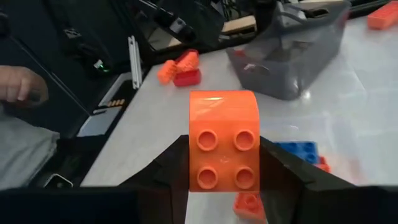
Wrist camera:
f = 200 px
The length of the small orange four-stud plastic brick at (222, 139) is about 1.9 in.
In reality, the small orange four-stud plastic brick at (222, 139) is 1.3 in wide.
